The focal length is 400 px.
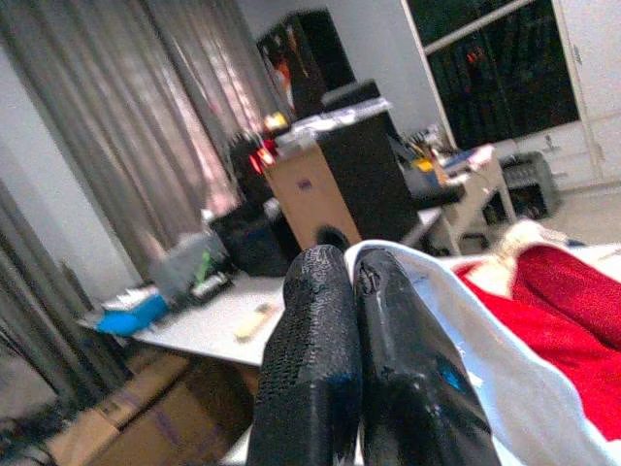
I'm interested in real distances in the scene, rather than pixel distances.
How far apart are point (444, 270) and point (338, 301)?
1.99 inches

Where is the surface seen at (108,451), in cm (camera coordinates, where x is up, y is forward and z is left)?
(-59.6, 111.3, 59.1)

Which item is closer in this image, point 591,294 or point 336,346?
point 336,346

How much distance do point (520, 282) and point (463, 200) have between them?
0.895 meters

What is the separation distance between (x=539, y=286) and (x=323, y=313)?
0.418 meters

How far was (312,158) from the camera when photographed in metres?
0.933

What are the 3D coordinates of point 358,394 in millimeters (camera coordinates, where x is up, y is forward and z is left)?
(-24, 61, -6)

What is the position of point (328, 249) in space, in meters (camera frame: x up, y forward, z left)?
(-0.002, 0.089, -0.003)

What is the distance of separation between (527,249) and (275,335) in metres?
0.450

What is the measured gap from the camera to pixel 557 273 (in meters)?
0.416

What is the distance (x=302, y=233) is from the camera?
1.093 m

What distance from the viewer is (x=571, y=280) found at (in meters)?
0.408

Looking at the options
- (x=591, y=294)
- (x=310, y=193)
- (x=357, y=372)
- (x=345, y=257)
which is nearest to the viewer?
(x=357, y=372)

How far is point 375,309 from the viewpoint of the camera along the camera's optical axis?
0.070m

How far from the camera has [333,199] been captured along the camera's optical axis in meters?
0.956

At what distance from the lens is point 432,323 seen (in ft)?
0.228

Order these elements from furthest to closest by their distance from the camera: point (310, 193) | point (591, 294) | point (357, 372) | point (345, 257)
point (310, 193) → point (591, 294) → point (345, 257) → point (357, 372)

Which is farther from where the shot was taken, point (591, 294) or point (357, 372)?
point (591, 294)

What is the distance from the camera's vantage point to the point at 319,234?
1048 millimetres

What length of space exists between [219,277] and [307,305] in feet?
4.491

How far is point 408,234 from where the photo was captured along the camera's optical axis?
42.80 inches

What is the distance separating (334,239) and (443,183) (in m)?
0.501
